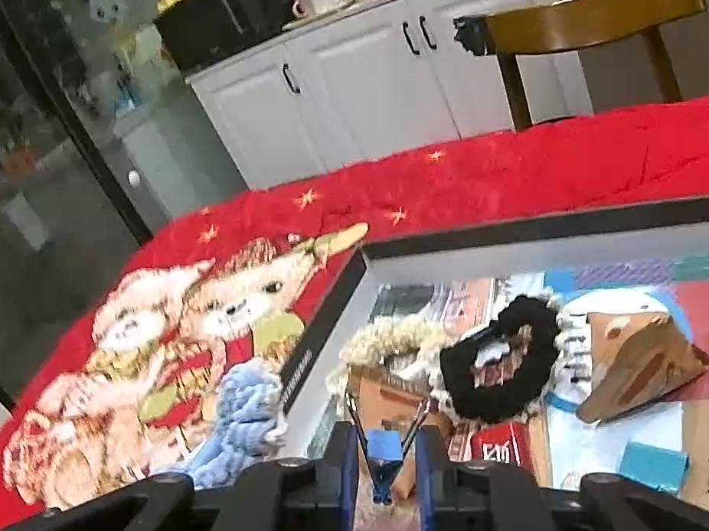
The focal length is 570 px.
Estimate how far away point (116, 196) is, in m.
1.797
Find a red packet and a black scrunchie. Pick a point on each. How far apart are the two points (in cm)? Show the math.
Red packet: pixel (499, 443), depth: about 23.1 cm
Black scrunchie: pixel (491, 405), depth: about 24.5 cm
Difference across the image: about 1.4 cm
Depth difference = 24.5 - 23.1 = 1.4 cm
Distance = sqrt(difference across the image^2 + depth difference^2) = sqrt(1.4^2 + 1.4^2) = 2.0 cm
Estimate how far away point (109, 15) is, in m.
1.773
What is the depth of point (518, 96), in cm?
106.1
